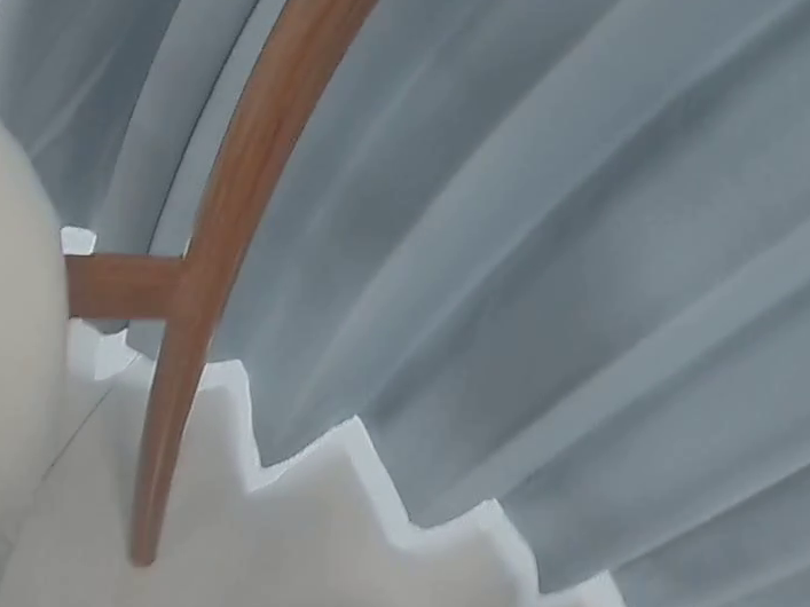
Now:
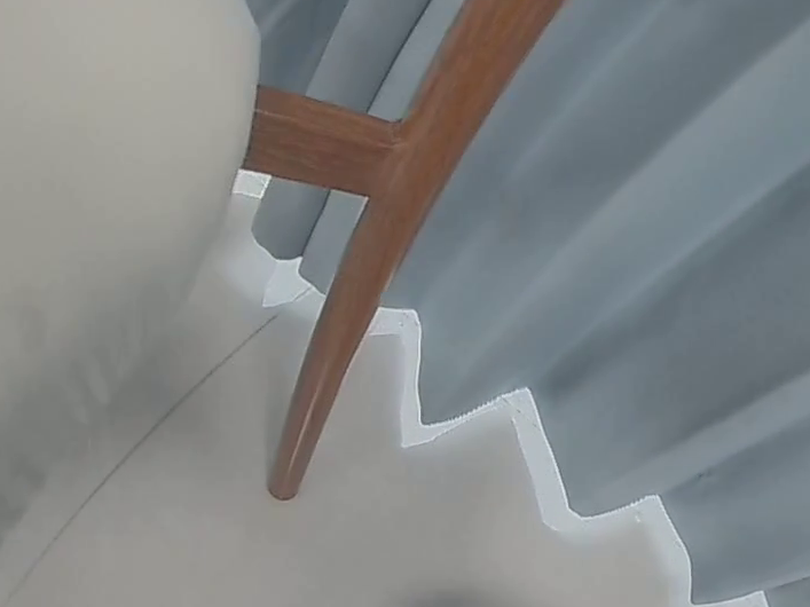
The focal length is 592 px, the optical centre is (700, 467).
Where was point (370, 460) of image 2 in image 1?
[219, 512]
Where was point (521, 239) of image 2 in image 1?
[323, 291]
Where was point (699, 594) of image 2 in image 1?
[547, 586]
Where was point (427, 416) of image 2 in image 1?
[266, 459]
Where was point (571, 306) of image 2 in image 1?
[376, 346]
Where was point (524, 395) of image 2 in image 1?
[354, 424]
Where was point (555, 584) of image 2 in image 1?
[409, 598]
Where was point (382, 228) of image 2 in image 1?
[185, 337]
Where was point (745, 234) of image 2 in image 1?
[525, 260]
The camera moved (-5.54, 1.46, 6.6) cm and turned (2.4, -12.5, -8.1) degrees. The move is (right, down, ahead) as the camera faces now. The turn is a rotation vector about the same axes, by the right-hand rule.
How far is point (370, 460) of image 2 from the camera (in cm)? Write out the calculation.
Match in image 1: (219, 512)
Lens distortion: too large to triangulate
Depth by eye ≈ 52.7 cm
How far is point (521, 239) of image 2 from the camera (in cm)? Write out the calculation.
Match in image 1: (323, 291)
Lens distortion: too large to triangulate
Depth by eye ≈ 46.3 cm
